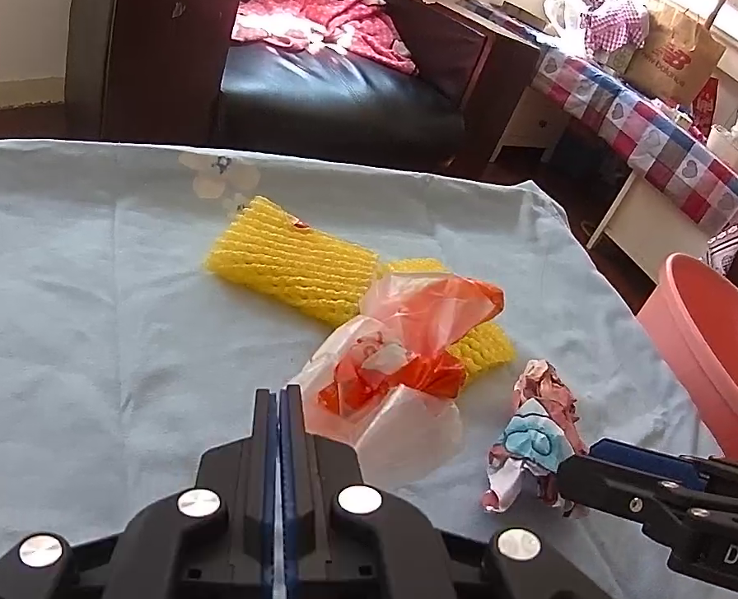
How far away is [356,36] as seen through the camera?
107.4 cm

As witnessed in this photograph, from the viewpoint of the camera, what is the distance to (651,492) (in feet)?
0.513

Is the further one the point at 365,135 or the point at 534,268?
the point at 365,135

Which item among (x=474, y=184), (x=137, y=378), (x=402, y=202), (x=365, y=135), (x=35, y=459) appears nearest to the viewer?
(x=35, y=459)

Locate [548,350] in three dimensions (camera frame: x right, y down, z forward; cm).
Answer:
(11.5, 3.2, 30.7)

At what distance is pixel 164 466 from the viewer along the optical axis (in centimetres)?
16.8

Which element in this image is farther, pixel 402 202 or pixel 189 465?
pixel 402 202

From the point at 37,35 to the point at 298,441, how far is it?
4.760 ft

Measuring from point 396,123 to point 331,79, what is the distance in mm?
150

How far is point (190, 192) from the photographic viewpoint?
27.8 centimetres

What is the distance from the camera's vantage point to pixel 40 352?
177 mm

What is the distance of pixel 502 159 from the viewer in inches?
76.20

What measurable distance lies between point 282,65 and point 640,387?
0.812 m

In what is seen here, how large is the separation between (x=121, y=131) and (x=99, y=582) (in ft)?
2.483

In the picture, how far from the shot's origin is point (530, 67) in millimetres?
1038

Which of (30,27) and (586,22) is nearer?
(30,27)

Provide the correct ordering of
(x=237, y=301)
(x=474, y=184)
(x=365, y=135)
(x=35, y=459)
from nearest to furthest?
1. (x=35, y=459)
2. (x=237, y=301)
3. (x=474, y=184)
4. (x=365, y=135)

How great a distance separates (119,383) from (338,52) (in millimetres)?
1015

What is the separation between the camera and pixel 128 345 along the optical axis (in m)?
0.199

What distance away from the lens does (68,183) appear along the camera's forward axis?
9.59 inches

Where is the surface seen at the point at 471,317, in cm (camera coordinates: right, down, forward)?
(3.3, 0.6, 16.3)

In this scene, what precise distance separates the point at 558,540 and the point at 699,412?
0.609ft

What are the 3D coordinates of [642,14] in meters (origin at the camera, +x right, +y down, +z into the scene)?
(1.062, -1.007, 1.462)
